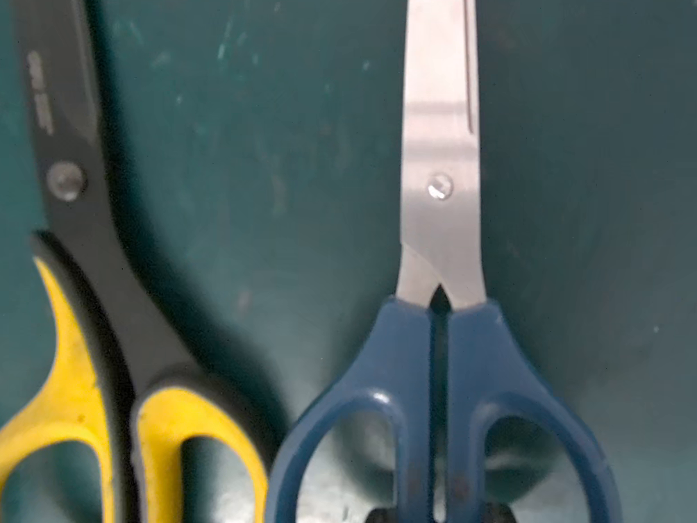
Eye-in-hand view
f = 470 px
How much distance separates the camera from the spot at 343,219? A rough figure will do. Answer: 4 inches
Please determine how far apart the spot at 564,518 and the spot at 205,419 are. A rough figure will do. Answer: 3 inches
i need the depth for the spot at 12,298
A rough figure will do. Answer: 5 inches
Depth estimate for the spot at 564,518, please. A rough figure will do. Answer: 4 inches
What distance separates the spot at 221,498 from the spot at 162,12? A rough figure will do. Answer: 4 inches
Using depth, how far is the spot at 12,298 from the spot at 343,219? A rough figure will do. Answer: 3 inches
